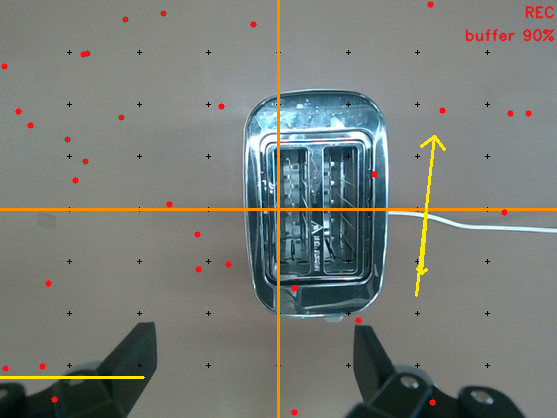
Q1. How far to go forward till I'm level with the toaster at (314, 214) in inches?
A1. 8.2 inches.

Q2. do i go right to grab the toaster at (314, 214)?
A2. Yes.

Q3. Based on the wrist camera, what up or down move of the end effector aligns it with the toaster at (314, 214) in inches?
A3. 1.2 inches up.

